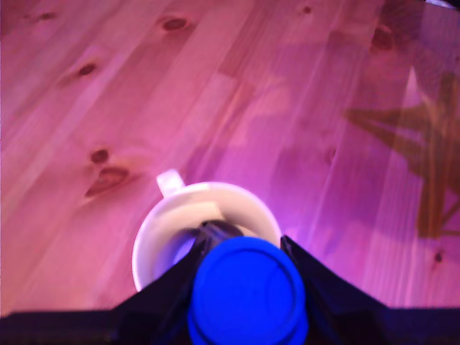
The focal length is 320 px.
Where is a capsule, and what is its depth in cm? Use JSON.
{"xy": [248, 291], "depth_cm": 8.5}
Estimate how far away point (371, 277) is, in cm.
24.9
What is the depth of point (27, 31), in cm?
36.0
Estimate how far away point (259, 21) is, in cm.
37.3
